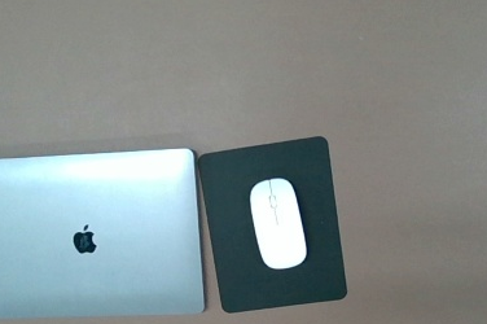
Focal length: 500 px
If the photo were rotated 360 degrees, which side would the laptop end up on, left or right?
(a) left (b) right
a
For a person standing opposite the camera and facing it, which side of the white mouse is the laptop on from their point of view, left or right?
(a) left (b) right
b
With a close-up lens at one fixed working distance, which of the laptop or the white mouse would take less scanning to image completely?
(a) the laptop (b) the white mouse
b
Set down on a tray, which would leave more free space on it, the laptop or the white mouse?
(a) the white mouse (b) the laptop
a
